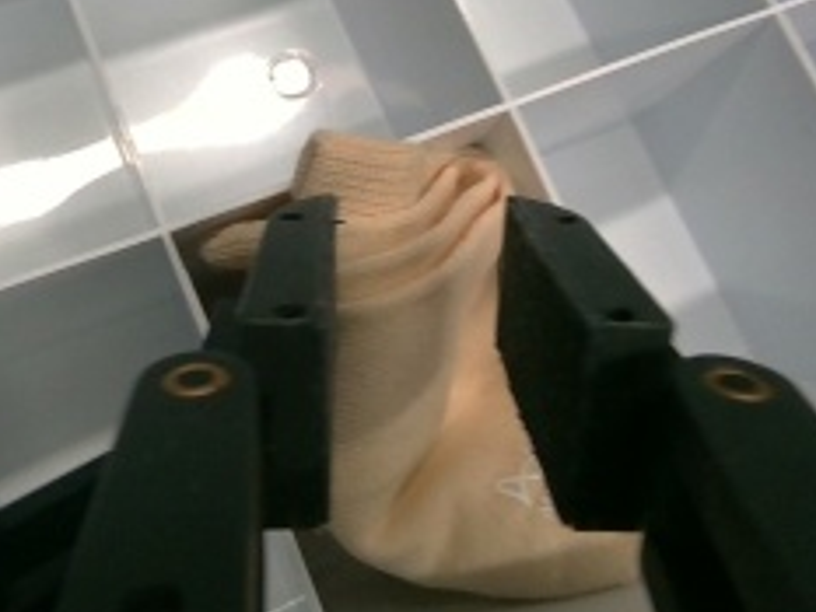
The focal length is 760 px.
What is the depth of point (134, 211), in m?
0.168
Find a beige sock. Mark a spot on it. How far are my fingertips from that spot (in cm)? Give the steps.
Where the fingertips would meet: pixel (412, 268), depth: about 11.4 cm
Beige sock: pixel (443, 508), depth: about 12.5 cm
Forward = object depth - fingertip depth = 12.5 - 11.4 = 1.1 cm
Right of the fingertips: about 0.6 cm
Down from the fingertips: about 4.1 cm
Total distance = sqrt(forward^2 + right^2 + down^2) = sqrt(1.1^2 + 0.6^2 + 4.1^2) = 4.3 cm
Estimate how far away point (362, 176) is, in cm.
11.8
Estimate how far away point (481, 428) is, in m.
0.126
